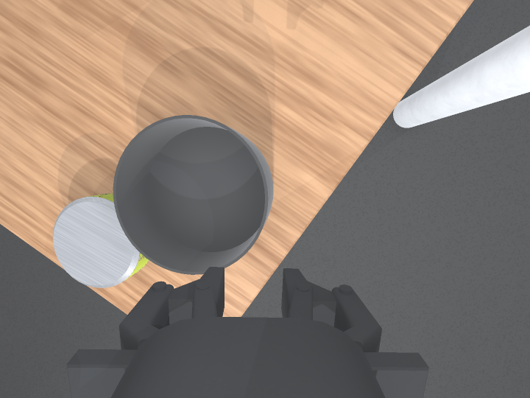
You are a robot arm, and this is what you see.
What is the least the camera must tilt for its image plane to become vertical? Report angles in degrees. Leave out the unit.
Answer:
80
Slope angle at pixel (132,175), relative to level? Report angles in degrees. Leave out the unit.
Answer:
89
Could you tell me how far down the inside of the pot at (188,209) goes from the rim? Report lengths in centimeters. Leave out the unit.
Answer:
5
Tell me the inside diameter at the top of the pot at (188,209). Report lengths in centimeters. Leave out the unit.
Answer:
12
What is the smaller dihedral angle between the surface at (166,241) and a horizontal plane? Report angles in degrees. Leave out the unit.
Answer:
89
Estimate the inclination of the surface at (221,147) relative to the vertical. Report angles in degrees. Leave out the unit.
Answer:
90
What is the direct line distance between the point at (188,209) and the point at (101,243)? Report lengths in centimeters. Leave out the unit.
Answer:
8
